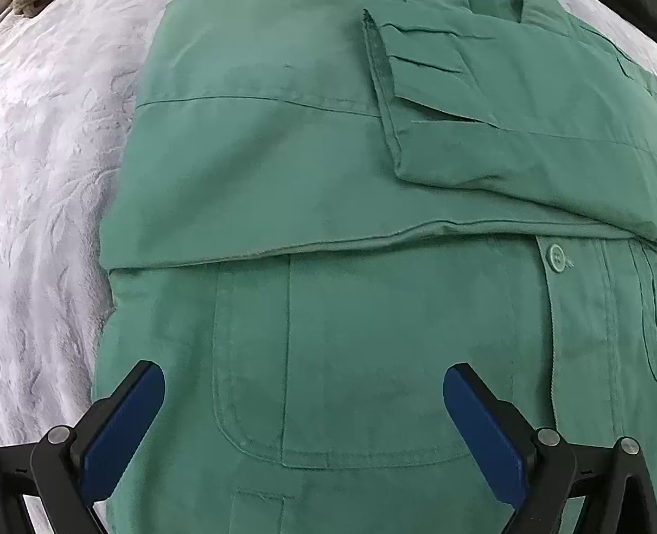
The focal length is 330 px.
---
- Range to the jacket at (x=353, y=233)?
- 18.1cm
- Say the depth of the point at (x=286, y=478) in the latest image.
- 14.8cm
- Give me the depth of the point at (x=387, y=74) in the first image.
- 21.0cm
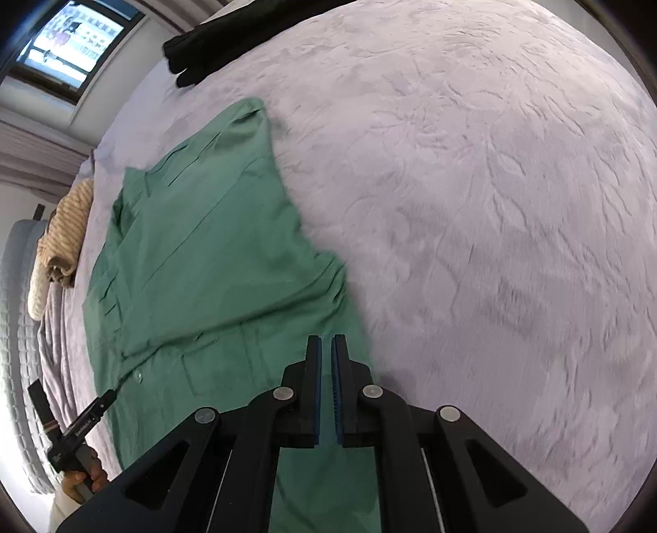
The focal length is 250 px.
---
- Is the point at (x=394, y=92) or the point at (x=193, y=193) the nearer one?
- The point at (x=394, y=92)
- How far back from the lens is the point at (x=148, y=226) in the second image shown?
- 24.5cm
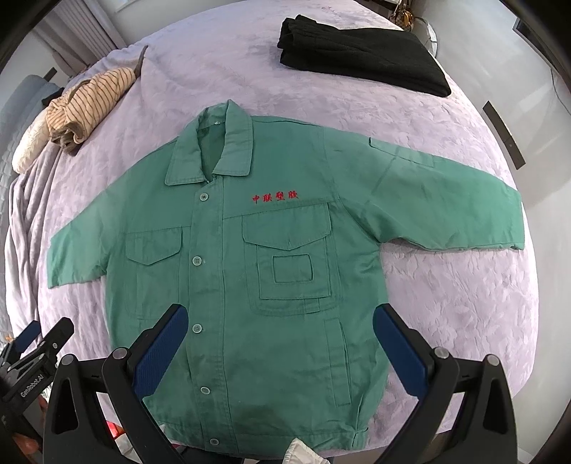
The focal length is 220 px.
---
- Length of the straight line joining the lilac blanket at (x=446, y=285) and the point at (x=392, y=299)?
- 10.9cm
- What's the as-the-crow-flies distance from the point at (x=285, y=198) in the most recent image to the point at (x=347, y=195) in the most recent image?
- 9.1cm
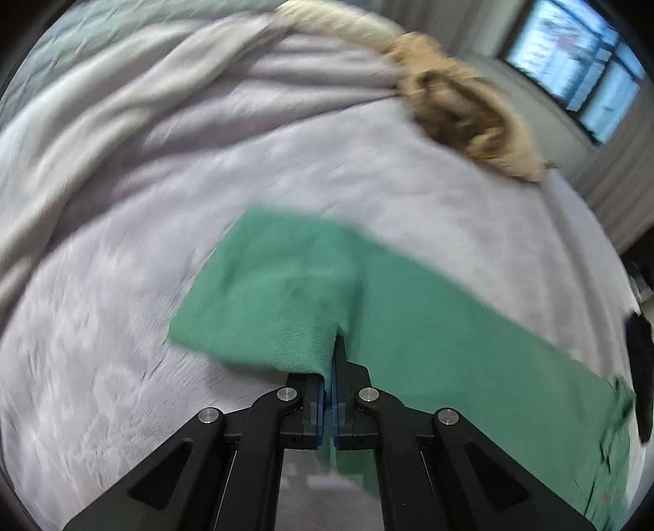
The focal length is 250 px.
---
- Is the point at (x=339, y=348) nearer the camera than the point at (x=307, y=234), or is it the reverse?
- The point at (x=339, y=348)
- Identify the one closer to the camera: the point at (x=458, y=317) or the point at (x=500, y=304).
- The point at (x=458, y=317)
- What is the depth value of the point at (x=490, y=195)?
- 32.7cm
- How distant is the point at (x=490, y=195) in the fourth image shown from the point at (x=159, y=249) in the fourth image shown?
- 43.7cm
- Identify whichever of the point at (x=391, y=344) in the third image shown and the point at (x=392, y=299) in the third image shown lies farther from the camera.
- The point at (x=392, y=299) in the third image shown
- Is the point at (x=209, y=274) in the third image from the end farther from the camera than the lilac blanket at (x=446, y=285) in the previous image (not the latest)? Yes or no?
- No
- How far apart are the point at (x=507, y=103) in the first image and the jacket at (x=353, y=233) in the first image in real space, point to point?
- 17.1cm
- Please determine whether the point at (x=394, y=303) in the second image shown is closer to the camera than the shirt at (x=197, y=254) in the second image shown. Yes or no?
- Yes
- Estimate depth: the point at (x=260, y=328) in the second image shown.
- 16.3cm
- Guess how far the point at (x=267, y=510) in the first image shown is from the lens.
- 14.1cm
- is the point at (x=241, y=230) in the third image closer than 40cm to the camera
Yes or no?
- Yes
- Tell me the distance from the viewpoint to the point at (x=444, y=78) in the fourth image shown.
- 29.9cm
